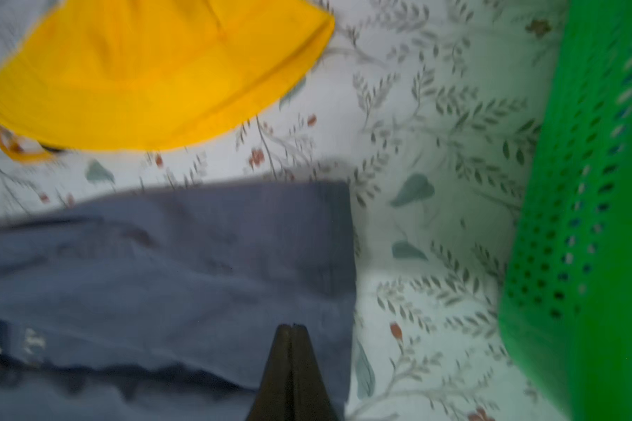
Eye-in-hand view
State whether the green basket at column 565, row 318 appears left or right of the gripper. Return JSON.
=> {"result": "right"}
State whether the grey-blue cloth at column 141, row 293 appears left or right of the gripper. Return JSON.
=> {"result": "left"}
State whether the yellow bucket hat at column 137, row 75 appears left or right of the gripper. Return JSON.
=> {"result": "left"}
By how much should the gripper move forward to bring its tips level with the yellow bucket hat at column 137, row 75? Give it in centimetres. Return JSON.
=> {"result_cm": 16}
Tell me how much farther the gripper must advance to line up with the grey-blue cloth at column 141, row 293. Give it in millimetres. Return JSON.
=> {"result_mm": 57}
